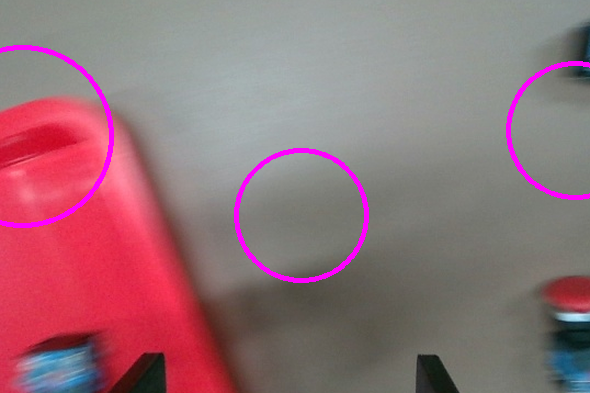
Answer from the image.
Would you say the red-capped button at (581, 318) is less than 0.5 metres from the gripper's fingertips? Yes
